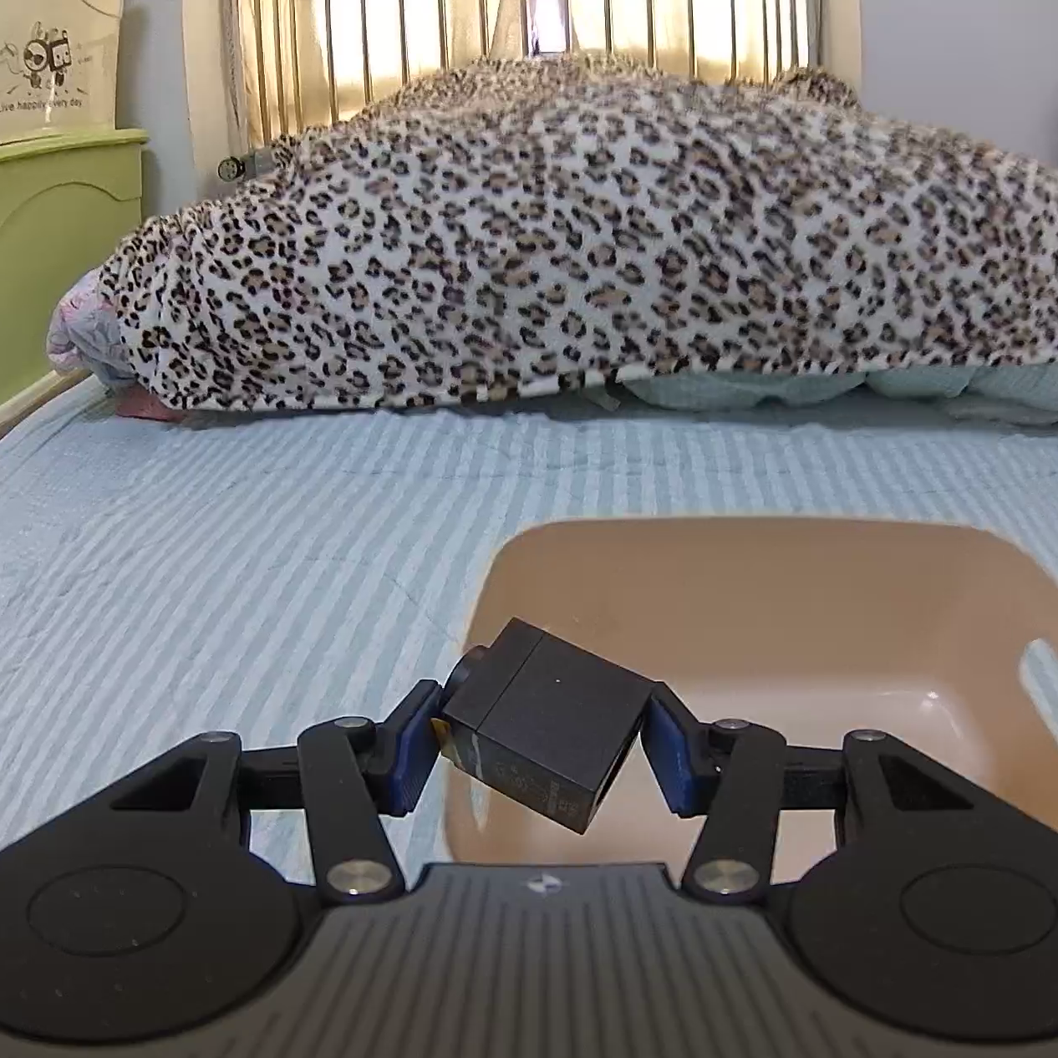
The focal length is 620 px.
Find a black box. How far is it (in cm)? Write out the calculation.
Pixel: (545, 718)
Opposite edges: (466, 678), (621, 761)
Apparent size = sqrt((621 - 466)^2 + (761 - 678)^2) = 176 px
True size ≈ 3.7 cm
Distance = focal length * true size / apparent size = 620 * 3.7 / 176 = 13.0 cm
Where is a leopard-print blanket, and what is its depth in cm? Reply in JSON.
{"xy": [541, 228], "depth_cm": 54.9}
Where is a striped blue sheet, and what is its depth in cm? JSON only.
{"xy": [114, 590], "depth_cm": 42.2}
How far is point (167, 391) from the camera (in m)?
0.64
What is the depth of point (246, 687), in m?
0.35
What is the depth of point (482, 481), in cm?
55.4
